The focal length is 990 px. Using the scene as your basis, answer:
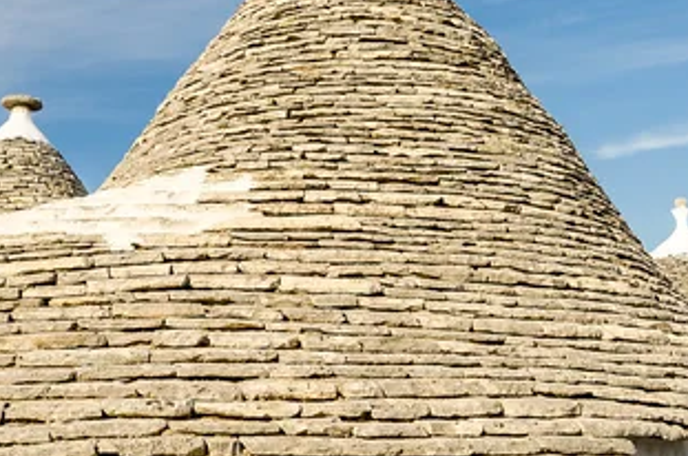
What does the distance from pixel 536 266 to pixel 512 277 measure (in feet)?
0.86

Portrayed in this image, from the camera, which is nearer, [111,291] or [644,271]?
[111,291]

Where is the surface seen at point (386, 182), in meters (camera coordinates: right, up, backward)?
(0.26, 0.29, -6.26)

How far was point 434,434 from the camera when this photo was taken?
14.6ft

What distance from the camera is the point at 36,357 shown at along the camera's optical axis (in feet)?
14.5

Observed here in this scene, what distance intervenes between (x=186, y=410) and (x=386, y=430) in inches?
34.0

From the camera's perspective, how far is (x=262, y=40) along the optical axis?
7.61 m

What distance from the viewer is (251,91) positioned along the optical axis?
710 centimetres

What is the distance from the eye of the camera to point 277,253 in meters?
5.43

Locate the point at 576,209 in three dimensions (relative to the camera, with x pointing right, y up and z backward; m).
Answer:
(1.55, 0.13, -6.86)

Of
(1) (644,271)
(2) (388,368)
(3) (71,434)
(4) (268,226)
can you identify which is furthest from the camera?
(1) (644,271)

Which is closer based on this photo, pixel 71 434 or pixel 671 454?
pixel 71 434

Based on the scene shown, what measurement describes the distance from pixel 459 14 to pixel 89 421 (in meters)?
5.28

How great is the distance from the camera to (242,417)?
426 cm

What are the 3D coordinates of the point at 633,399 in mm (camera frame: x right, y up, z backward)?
(1425, -844, -5116)

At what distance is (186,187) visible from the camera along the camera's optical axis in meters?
6.20

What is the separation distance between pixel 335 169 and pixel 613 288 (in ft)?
5.99

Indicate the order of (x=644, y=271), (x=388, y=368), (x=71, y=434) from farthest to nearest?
(x=644, y=271), (x=388, y=368), (x=71, y=434)

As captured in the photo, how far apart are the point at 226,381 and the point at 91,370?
60 centimetres

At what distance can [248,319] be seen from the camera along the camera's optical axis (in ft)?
15.9

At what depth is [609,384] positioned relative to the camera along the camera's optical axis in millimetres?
5182

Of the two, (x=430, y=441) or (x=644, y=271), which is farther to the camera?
(x=644, y=271)

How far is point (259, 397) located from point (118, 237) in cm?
154
